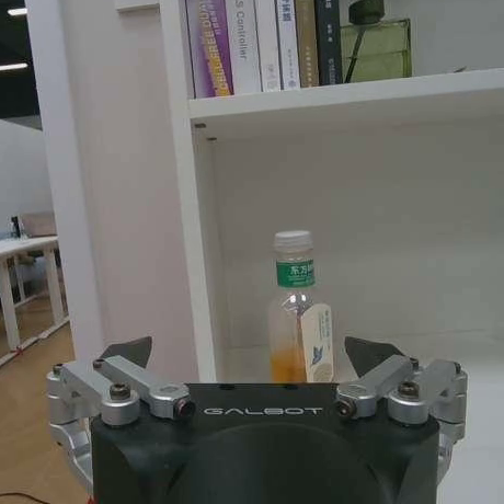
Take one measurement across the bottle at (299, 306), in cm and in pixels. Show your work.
Physical size: about 6.2 cm
Edges: (270, 307), (328, 306)
Size in the image = sqrt((328 - 270)^2 + (307 - 306)^2) = 58 px
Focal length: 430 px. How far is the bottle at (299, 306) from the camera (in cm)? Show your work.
Depth = focal length * physical size / size in the image = 430 * 6.2 / 58 = 46.0 cm
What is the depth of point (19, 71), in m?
6.32
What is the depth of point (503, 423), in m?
0.42
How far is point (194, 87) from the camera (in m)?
0.48
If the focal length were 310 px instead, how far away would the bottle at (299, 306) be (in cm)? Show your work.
Depth = focal length * physical size / size in the image = 310 * 6.2 / 58 = 33.1 cm
